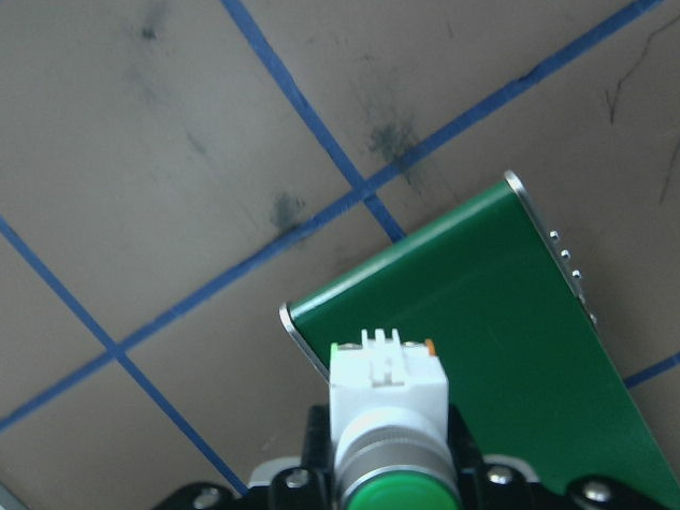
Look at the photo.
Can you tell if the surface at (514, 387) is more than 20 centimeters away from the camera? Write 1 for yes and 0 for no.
1
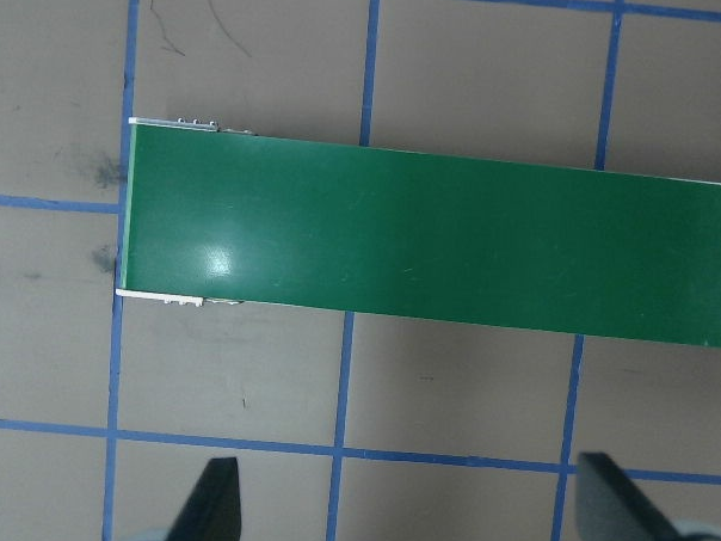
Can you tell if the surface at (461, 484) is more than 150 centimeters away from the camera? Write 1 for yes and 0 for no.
0
